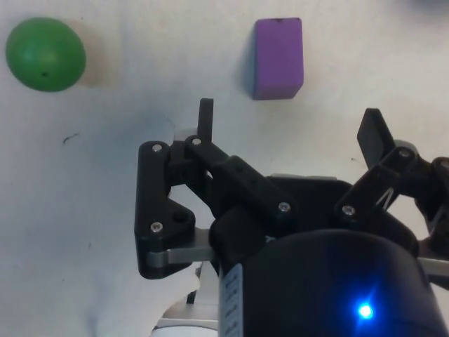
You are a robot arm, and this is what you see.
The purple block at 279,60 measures 0.028 m across.
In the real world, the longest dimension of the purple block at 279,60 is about 0.053 m.
